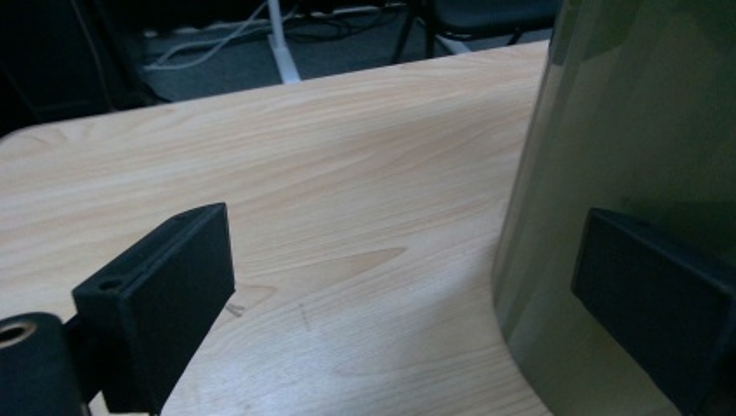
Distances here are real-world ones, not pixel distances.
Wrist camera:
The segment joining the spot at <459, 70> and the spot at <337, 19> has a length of 177.6 centimeters.
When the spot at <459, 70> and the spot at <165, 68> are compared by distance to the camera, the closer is the spot at <459, 70>.
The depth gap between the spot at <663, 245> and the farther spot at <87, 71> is 97.8 centimeters.
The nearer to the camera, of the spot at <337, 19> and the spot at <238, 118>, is the spot at <238, 118>.
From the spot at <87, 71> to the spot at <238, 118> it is 107.2 centimeters.
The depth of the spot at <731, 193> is 7.3 centimeters.
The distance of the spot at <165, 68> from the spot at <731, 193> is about 179.5 centimeters.
